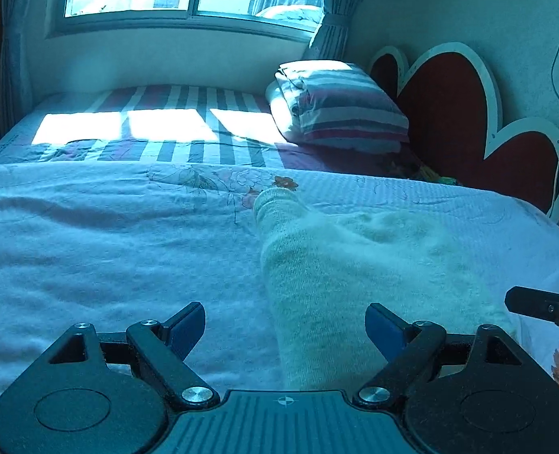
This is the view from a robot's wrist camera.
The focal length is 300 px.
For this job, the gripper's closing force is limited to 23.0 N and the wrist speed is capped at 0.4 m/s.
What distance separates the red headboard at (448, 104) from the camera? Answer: around 1.097 meters
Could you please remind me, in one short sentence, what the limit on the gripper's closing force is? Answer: The gripper's closing force is limited to 23.0 N.
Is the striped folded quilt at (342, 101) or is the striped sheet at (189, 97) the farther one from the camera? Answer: the striped sheet
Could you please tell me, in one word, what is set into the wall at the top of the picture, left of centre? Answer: Window
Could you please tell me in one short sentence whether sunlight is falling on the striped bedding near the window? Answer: Yes, bright patches of sunlight are falling on the striped bedding.
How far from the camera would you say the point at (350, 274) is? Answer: around 0.196 meters
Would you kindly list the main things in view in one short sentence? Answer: I can see a bed with a pale sheet, a pale green cloth, striped bedding, a red headboard, curtains, a window and a black gripper.
